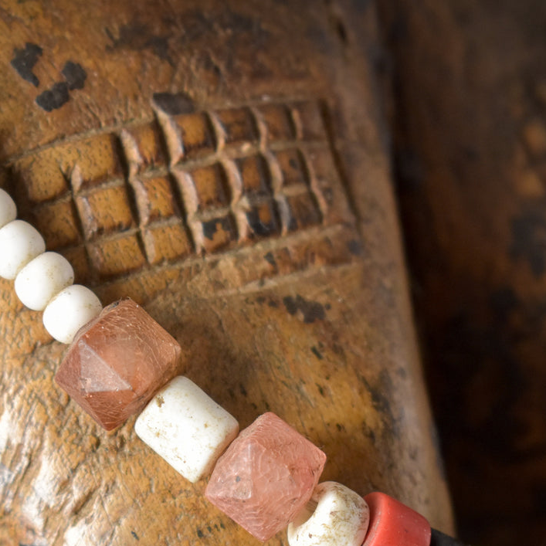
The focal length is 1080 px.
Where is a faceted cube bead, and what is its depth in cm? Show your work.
Pixel: (118, 363)
Opposite edges: (82, 408), (153, 320)
Size in the image = √((153 − 82)² + (408 − 320)²) = 113 px
Actual size ≈ 1.0 cm
Depth = focal length × actual size ÷ size in the image = 1080 × 1.0 ÷ 113 = 9.6 cm
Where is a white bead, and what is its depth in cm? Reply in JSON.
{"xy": [186, 428], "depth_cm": 9.9}
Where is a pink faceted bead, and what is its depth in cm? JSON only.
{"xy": [265, 477], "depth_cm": 9.6}
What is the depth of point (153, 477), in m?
0.10
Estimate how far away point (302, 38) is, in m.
0.12
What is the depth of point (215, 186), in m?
0.11
